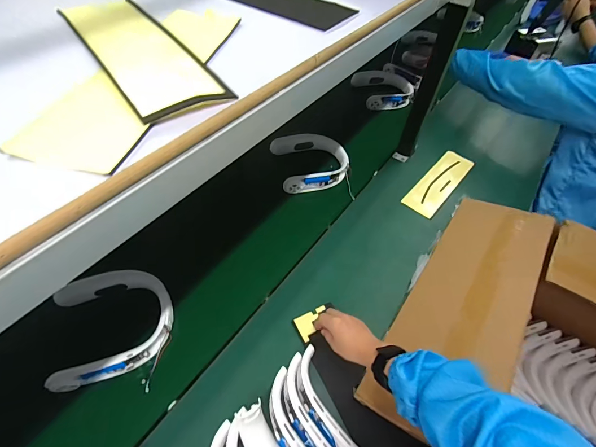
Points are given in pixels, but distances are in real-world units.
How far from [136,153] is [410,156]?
2.861 ft

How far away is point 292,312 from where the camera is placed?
64.2 cm

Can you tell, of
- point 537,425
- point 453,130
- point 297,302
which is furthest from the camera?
point 453,130

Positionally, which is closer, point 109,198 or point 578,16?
point 109,198

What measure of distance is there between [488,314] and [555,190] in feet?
2.273

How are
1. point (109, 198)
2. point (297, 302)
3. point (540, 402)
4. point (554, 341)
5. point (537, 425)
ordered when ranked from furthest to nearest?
point (554, 341), point (540, 402), point (297, 302), point (537, 425), point (109, 198)

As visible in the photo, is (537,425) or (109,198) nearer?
(109,198)

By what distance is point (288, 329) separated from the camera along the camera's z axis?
24.45 inches

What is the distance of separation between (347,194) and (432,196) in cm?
23.2

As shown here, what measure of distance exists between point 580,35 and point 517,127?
91.7 cm

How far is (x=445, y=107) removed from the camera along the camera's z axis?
1213 mm

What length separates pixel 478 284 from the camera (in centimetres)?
65.7

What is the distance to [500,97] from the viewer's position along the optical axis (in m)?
0.965

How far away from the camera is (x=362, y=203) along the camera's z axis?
0.850m

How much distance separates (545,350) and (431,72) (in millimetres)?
820

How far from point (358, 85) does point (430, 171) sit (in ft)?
1.670

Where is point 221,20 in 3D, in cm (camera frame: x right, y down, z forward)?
(-9.5, -25.3, 40.2)

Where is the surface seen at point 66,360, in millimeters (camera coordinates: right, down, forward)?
(-505, 298, 703)

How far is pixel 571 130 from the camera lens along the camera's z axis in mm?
941

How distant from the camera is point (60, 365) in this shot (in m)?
0.695

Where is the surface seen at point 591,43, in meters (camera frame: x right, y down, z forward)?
(1.331, -0.819, 1.464)

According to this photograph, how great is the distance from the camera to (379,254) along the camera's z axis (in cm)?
75.5

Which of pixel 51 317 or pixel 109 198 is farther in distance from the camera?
pixel 51 317
